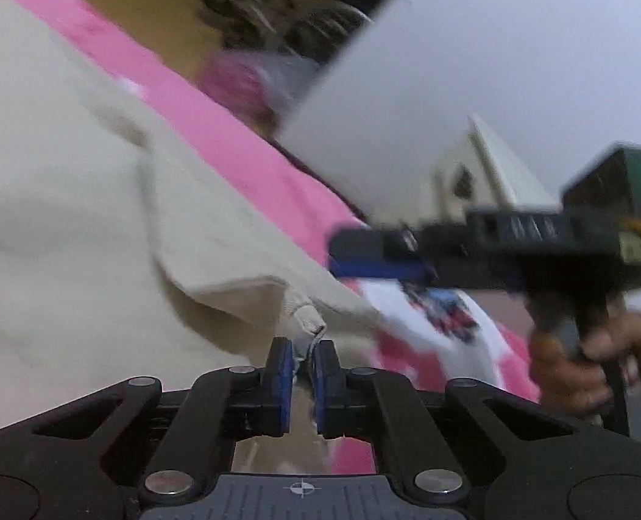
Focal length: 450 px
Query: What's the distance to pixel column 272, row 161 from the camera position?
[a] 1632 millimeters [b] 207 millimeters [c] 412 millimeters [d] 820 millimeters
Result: c
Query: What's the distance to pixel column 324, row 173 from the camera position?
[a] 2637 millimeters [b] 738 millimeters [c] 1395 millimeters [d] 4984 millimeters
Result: c
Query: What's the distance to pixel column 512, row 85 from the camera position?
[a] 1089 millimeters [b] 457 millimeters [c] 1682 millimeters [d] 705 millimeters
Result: a
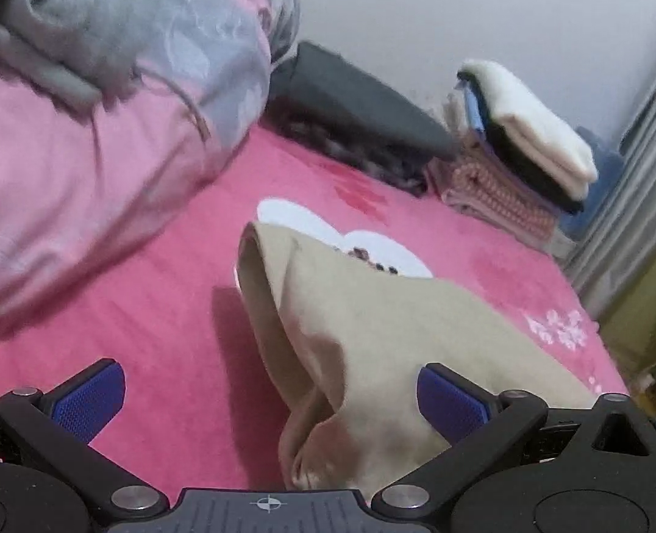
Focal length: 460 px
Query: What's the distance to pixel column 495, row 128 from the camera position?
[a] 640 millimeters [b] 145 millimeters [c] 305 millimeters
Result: a
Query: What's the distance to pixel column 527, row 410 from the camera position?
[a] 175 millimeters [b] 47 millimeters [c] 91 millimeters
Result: c
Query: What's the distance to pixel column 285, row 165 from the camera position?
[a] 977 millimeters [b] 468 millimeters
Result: b
